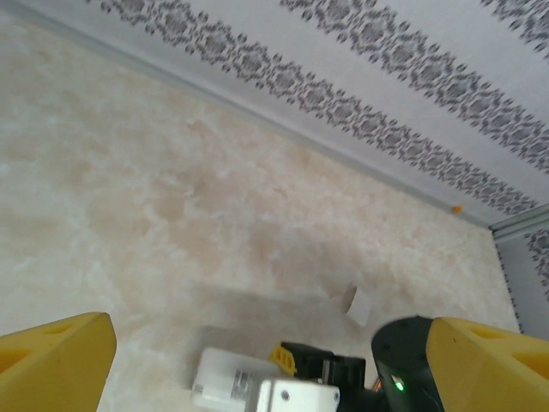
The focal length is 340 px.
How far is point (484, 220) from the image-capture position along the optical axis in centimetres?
84.8

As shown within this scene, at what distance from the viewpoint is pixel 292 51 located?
496 millimetres

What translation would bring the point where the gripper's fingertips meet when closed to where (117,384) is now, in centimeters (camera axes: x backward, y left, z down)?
(-22.7, 14.7, 13.4)

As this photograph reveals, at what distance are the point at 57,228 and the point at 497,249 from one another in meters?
0.957

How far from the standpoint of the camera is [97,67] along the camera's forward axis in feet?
1.507

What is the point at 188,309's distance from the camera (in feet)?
1.261

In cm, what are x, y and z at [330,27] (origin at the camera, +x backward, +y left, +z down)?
(-46.0, -8.5, -25.0)

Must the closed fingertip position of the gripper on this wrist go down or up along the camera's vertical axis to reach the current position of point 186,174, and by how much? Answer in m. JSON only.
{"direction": "up", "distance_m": 0.081}

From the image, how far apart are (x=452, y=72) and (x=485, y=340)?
542 millimetres

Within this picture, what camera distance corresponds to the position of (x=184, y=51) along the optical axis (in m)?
0.505

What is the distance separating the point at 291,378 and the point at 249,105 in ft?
1.450

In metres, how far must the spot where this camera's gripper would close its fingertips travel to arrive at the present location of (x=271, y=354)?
0.304

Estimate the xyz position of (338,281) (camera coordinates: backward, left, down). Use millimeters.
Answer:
(-512, -106, 109)

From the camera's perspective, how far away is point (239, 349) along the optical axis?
1.293ft

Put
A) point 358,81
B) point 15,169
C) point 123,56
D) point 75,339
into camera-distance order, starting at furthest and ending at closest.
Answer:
point 358,81, point 123,56, point 15,169, point 75,339

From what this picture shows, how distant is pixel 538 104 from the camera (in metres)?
0.544

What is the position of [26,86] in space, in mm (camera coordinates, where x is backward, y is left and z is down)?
(-399, 291, -147)

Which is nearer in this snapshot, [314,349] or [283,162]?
[314,349]

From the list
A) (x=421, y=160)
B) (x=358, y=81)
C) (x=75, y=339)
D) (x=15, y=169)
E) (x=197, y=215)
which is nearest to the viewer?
(x=75, y=339)

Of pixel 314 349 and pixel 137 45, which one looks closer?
pixel 314 349

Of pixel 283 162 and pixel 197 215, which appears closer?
pixel 197 215

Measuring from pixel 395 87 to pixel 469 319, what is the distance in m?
0.450

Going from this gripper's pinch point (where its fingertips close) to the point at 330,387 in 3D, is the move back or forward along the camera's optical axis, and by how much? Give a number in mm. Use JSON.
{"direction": "forward", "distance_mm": 191}

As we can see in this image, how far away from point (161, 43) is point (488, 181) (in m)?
0.696

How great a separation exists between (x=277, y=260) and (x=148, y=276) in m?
0.175

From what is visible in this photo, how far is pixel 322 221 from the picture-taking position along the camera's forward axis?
54.8 cm

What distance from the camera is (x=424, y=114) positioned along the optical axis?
22.82 inches
